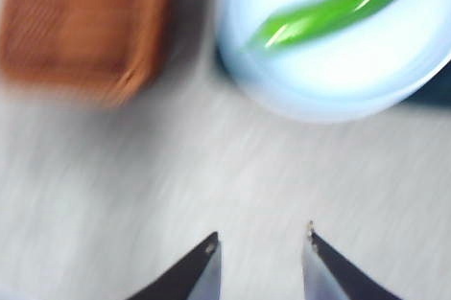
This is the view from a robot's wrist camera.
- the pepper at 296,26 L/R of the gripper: right
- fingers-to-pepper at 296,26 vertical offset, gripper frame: 45 millimetres up
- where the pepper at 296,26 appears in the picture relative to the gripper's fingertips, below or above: above
